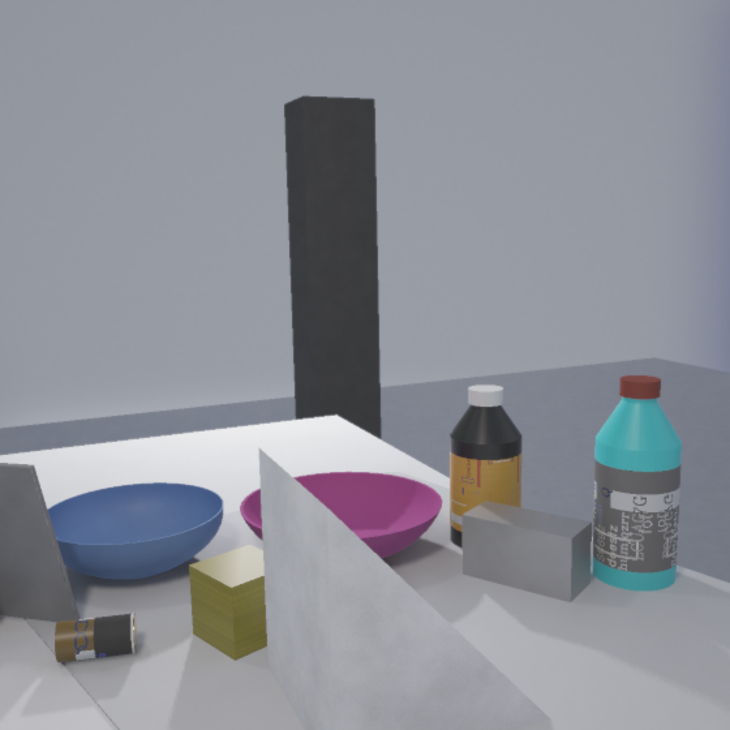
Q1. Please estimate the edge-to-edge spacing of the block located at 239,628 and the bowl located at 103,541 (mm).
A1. 64 mm

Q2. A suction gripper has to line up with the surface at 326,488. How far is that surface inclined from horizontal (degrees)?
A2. 55°

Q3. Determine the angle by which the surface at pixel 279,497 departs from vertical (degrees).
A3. 0°

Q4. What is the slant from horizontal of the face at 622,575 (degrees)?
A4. 90°

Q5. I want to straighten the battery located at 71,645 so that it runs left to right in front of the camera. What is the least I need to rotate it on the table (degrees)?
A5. 12°

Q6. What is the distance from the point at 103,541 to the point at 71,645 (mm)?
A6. 200 mm

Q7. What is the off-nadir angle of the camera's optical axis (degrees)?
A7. 80°

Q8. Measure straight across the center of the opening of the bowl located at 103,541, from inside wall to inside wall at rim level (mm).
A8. 148 mm

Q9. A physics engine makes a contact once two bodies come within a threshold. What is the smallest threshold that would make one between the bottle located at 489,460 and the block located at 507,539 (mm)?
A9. 12 mm

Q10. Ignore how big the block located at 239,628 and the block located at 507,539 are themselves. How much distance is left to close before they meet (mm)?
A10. 158 mm

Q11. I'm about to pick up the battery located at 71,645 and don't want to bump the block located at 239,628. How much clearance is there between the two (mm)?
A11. 38 mm

